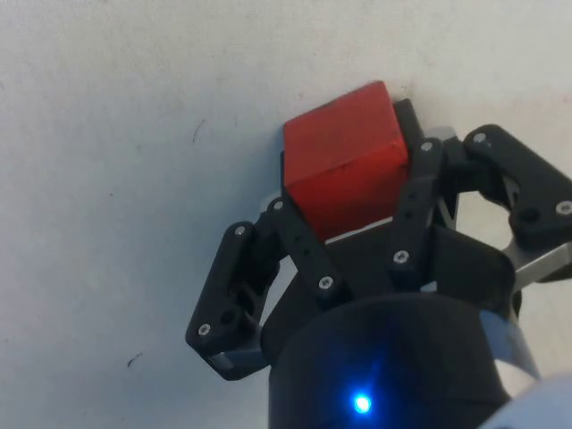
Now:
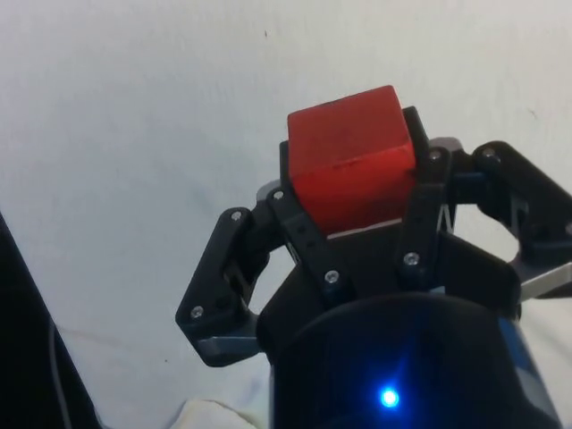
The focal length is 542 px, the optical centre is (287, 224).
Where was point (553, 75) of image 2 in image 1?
out of view
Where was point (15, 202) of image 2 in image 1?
out of view
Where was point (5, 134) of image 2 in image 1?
out of view
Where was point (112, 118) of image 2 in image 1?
out of view
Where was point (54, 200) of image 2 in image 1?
out of view
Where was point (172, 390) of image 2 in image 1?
out of view
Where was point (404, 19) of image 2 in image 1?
out of view
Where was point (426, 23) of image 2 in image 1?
out of view
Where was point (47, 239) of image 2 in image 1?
out of view
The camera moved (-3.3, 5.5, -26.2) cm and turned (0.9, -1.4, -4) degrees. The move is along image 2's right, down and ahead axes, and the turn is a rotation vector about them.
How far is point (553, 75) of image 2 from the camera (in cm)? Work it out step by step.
Same point in image 1: out of view, so can't triangulate
Estimated depth ≈ 49.0 cm
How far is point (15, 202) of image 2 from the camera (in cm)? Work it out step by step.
Same point in image 1: out of view, so can't triangulate
Estimated depth ≈ 57.0 cm
